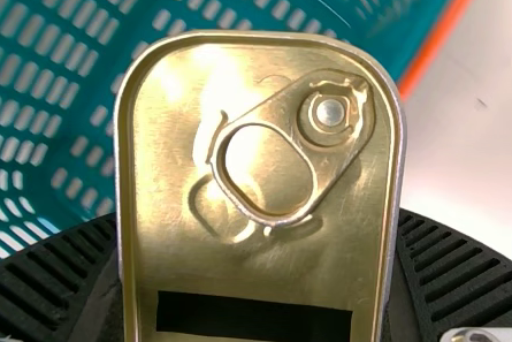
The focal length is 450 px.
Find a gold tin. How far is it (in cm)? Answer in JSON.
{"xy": [260, 142], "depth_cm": 9.2}
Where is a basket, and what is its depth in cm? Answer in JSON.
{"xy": [43, 1], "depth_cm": 32.4}
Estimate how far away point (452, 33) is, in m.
0.304
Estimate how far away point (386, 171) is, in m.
0.091
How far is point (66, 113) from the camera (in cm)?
41.8
